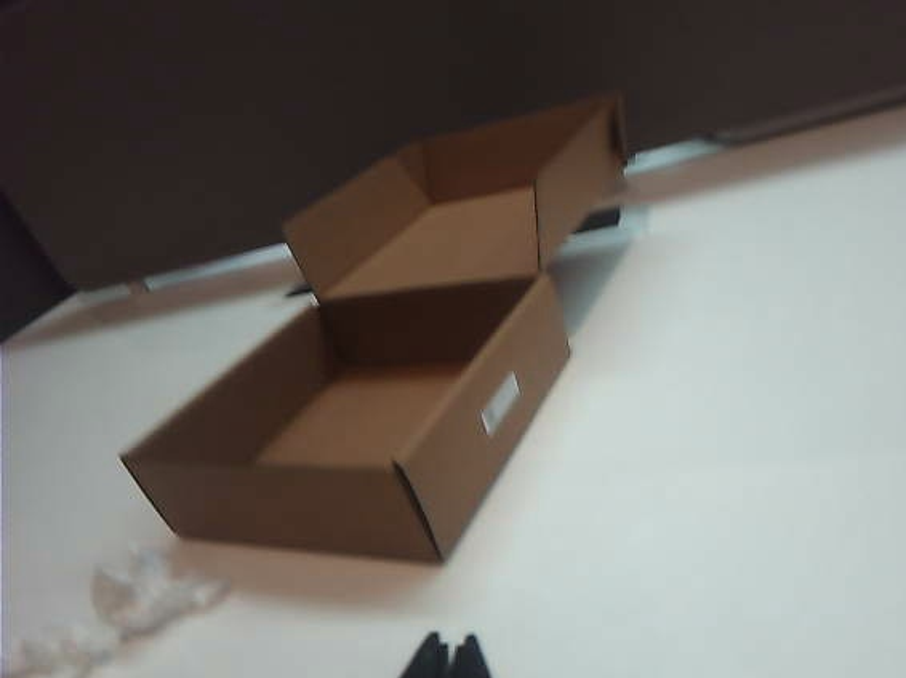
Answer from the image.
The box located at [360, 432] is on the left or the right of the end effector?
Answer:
left
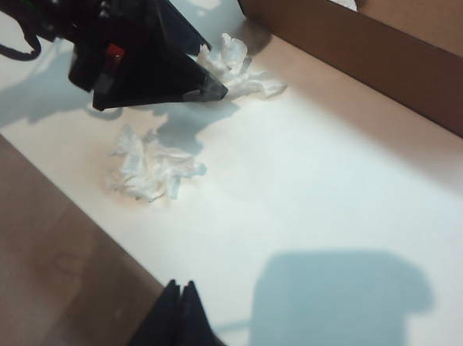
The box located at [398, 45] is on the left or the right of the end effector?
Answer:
right
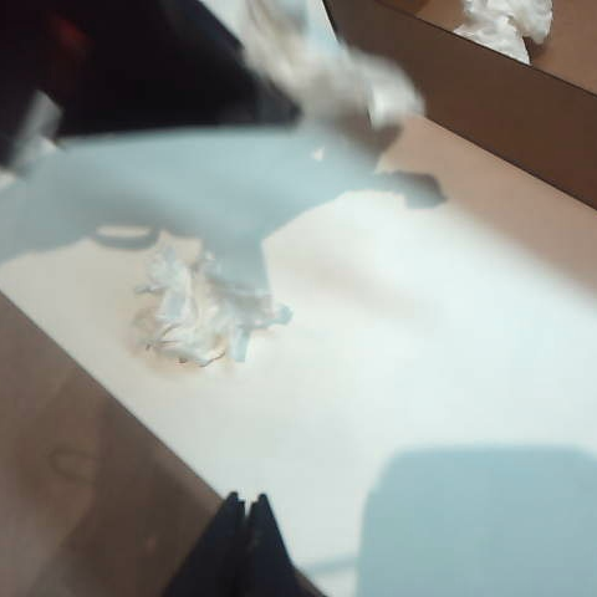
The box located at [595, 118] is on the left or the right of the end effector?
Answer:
right
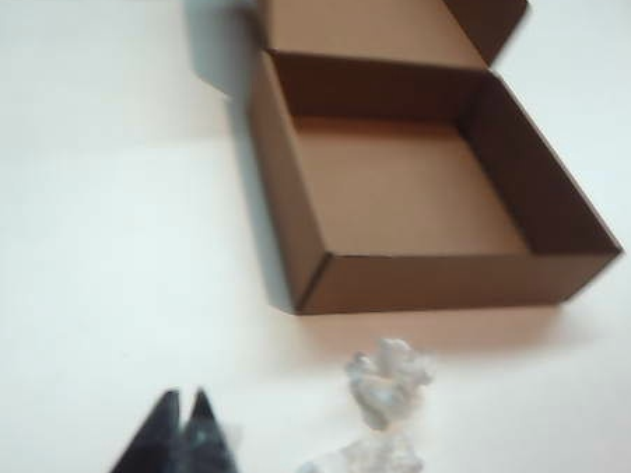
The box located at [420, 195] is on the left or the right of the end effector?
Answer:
right
